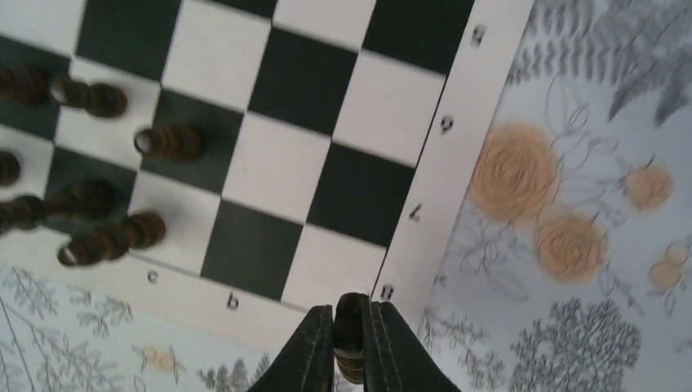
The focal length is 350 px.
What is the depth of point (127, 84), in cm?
14.4
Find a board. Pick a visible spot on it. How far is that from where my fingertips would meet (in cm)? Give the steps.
Where the fingertips would meet: at (354, 323), depth ≈ 9.5 cm
Board: at (334, 94), depth ≈ 14.2 cm
Forward = object depth - fingertip depth = 14.2 - 9.5 = 4.7 cm
Right of the fingertips ≈ -0.7 cm
Down from the fingertips ≈ -7.6 cm
Distance = √(forward² + right² + down²) = √(4.7² + (-0.7)² + (-7.6)²) = 9.0 cm
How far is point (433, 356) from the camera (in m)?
0.155
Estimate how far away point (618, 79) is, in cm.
14.0
